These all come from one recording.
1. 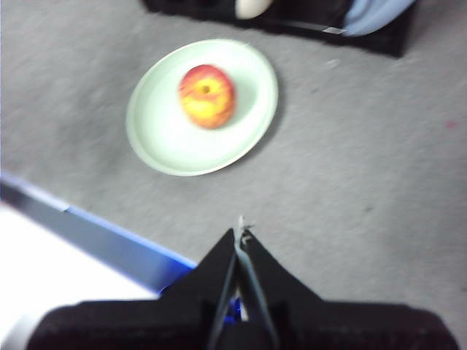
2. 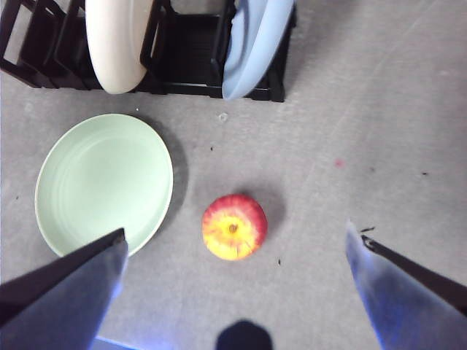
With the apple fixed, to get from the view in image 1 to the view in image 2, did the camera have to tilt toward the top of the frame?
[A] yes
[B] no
A

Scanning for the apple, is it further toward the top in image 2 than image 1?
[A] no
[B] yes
A

